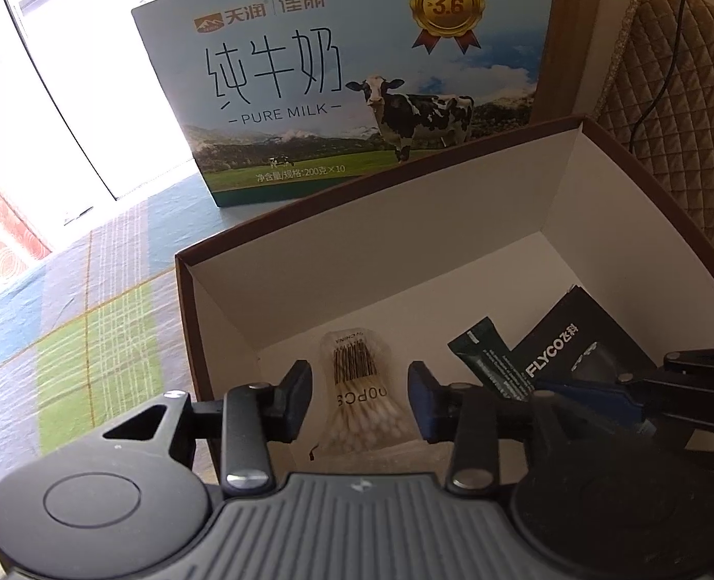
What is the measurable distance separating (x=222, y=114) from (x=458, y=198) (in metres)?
0.174

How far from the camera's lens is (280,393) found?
10.5 cm

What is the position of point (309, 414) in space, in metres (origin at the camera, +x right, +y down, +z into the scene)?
(-0.029, 0.077, 0.229)

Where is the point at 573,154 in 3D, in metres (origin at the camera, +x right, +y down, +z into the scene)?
(0.141, -0.087, 0.210)

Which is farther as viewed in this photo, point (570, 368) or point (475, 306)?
point (475, 306)

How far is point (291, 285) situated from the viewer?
0.204m

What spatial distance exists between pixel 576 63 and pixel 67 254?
80.2 centimetres

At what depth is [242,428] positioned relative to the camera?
0.081 m

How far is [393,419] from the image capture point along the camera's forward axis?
18.9 cm

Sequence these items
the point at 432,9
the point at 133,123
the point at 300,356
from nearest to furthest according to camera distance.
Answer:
the point at 432,9 < the point at 300,356 < the point at 133,123

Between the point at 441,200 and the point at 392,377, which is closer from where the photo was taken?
the point at 441,200

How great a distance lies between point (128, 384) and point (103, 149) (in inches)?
51.12

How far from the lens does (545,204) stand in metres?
0.250

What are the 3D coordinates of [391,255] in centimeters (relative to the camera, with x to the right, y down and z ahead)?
(2.0, -2.0, 22.1)

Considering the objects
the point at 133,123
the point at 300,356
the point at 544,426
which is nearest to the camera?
the point at 544,426

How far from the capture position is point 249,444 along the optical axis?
75mm

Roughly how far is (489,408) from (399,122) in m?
0.224

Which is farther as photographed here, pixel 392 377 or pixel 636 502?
pixel 392 377

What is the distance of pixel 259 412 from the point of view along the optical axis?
9.0 cm

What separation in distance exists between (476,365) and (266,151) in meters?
0.216

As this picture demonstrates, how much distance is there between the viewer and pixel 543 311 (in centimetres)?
24.8

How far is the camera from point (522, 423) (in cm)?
8.8

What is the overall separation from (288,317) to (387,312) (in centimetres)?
6.8
